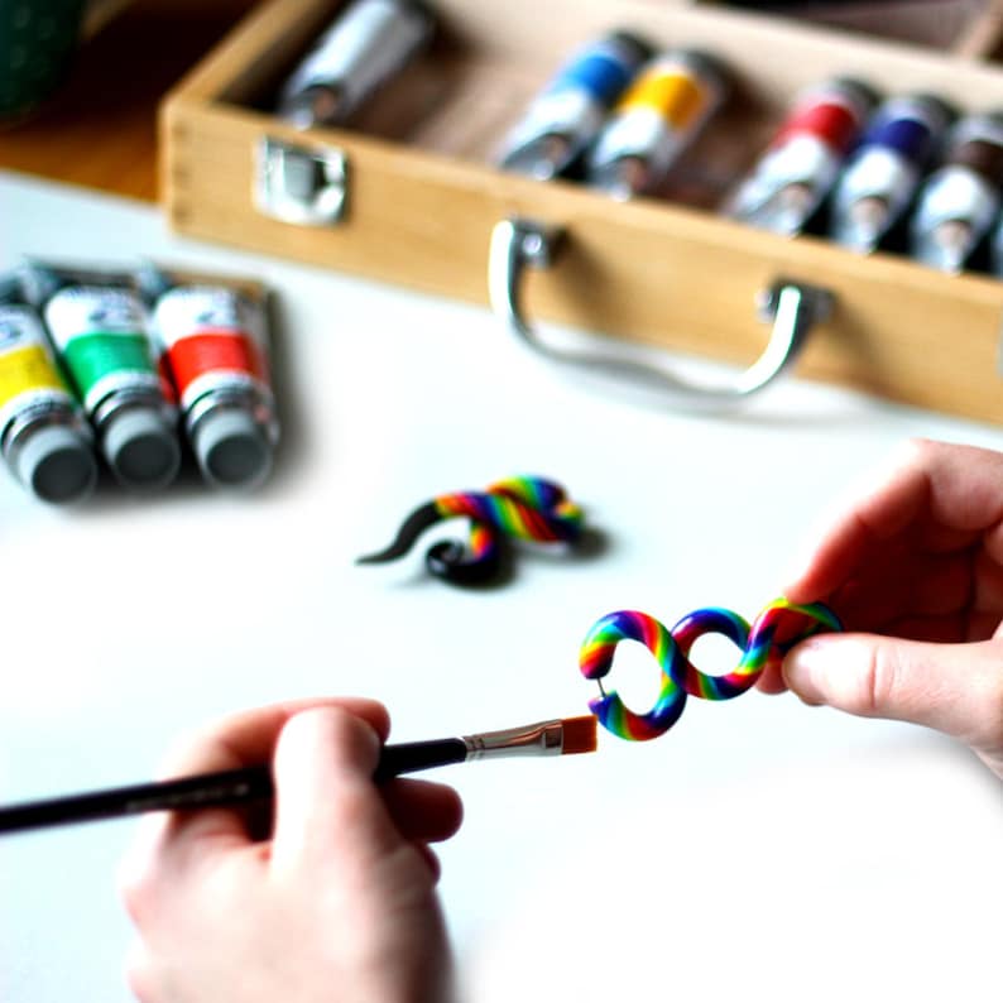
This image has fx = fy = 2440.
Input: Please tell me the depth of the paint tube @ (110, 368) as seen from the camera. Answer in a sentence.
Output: Seen from the camera, the paint tube @ (110, 368) lies at a depth of 0.739 metres.
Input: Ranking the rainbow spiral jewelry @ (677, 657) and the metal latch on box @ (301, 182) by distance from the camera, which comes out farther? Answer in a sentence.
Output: Of the rainbow spiral jewelry @ (677, 657) and the metal latch on box @ (301, 182), the more remote from the camera is the metal latch on box.
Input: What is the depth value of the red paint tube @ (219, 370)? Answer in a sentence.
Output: Along the camera's viewing axis, the red paint tube @ (219, 370) is 0.747 metres out.
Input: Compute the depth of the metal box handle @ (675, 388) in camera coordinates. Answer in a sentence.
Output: The estimated depth of the metal box handle @ (675, 388) from the camera is 0.795 metres.
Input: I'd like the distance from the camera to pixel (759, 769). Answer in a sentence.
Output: The range from the camera to pixel (759, 769) is 0.671 metres.
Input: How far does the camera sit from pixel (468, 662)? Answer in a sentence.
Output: Pixel (468, 662) has a depth from the camera of 0.695 metres.
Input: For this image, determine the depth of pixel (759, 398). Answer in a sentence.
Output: The image puts pixel (759, 398) at a depth of 0.799 metres.
